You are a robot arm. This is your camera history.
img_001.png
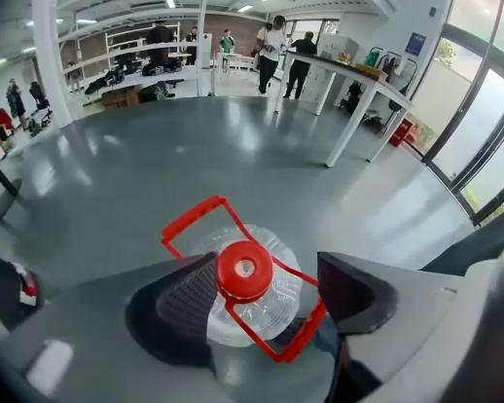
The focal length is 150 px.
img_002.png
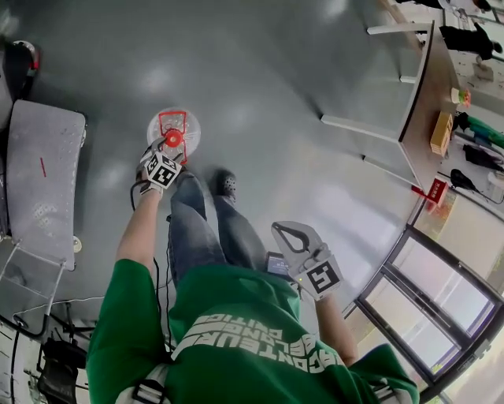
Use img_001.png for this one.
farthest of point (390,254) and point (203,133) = Point (203,133).
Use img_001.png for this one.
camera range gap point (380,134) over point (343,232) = 120.4 cm.
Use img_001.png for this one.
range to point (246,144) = 115.8 cm.
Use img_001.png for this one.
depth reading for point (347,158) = 124.0 cm.
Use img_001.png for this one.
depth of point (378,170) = 121.1 cm.
